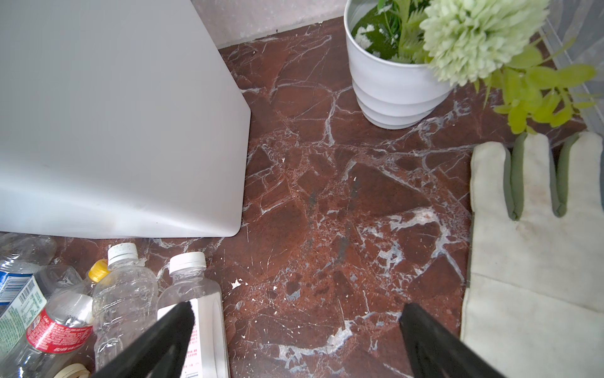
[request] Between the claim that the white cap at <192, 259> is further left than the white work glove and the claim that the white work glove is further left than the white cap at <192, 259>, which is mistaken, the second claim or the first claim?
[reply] the second claim
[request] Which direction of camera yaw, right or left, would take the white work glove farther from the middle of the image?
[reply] left
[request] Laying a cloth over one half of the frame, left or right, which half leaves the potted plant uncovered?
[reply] left
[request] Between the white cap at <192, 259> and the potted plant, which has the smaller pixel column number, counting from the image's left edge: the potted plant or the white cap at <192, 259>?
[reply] the white cap
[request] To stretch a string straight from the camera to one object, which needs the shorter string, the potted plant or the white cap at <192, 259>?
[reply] the potted plant
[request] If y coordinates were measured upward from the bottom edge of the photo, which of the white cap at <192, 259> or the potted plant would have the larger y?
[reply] the potted plant
